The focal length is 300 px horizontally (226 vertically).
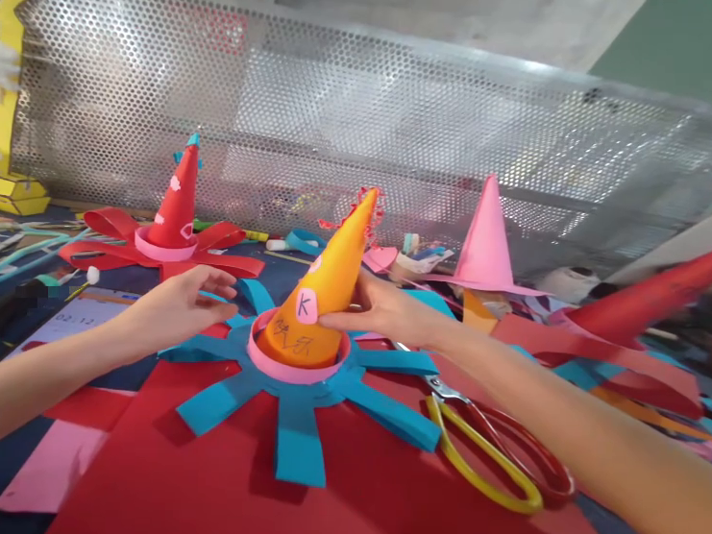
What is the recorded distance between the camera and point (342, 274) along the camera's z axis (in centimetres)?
28.4

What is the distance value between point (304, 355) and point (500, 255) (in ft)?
1.536

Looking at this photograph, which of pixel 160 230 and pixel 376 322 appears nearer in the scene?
pixel 376 322

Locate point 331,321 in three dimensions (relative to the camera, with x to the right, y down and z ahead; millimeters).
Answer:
(-23, 67, 293)

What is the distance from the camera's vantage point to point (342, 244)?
275 millimetres

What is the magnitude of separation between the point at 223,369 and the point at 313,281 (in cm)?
15.3

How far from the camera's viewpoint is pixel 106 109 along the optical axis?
1.006 meters

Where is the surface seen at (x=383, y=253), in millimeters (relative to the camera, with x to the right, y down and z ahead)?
(56, -39, 708)

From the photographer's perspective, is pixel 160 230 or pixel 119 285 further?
pixel 160 230

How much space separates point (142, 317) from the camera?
17.9 centimetres

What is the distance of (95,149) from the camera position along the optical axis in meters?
1.096

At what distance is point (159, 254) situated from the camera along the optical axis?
423 millimetres

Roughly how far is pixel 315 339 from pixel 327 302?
6.2 centimetres

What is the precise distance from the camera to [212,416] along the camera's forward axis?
237 millimetres

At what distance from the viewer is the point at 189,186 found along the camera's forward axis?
360mm

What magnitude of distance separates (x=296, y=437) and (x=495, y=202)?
1.917ft

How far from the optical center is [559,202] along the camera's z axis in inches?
30.19

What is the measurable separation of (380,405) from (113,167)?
1.682 meters

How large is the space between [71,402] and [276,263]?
0.385 m

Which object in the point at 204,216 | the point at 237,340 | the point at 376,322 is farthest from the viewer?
the point at 204,216

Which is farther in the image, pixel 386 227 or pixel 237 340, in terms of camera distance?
pixel 386 227

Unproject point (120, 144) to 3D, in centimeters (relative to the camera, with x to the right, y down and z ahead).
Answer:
(-106.7, -76.2, 111.4)

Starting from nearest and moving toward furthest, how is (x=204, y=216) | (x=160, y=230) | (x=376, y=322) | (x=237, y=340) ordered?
(x=376, y=322) → (x=237, y=340) → (x=160, y=230) → (x=204, y=216)
